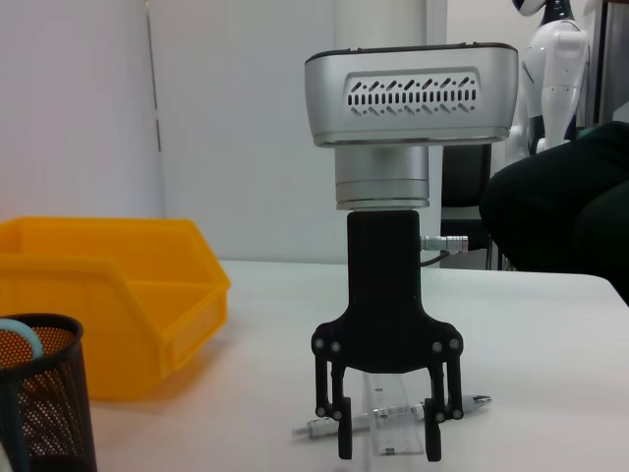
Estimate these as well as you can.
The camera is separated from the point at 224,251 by 34.7 in.
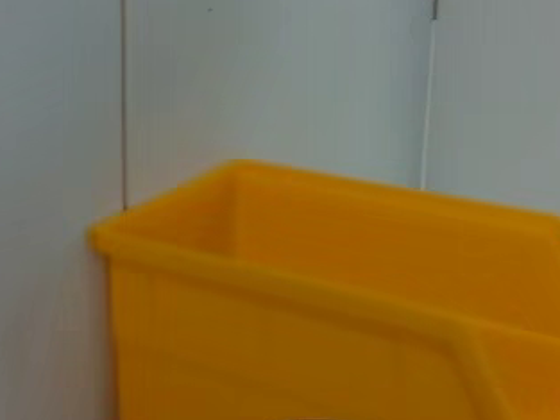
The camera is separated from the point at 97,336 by 21.1 in.
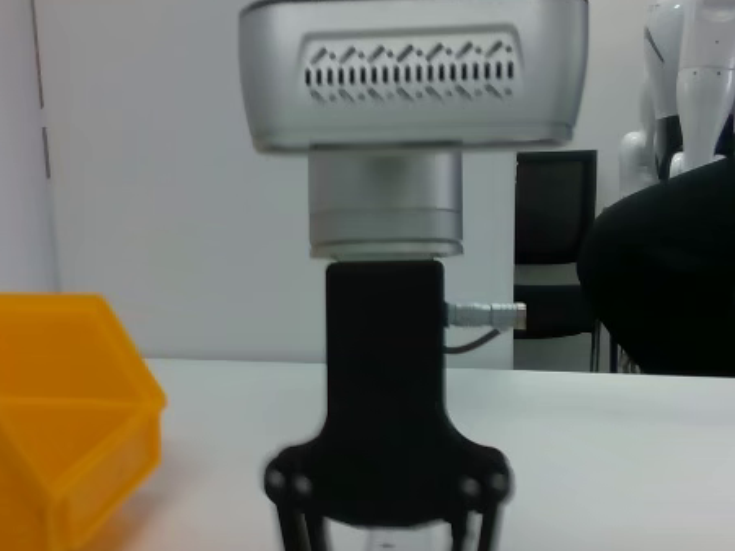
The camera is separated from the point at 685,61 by 71.7 in.
